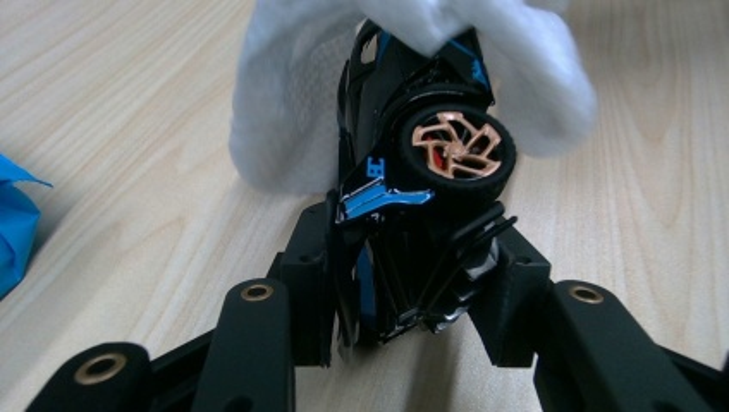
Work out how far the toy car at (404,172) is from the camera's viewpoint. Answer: 64 mm.
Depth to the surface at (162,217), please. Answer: 138 mm.
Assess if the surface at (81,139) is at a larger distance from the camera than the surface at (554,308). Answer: Yes.
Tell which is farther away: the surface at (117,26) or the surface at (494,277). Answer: The surface at (117,26).
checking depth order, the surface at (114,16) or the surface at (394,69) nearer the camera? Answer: The surface at (394,69).
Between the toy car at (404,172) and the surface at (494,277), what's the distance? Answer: 30 mm.
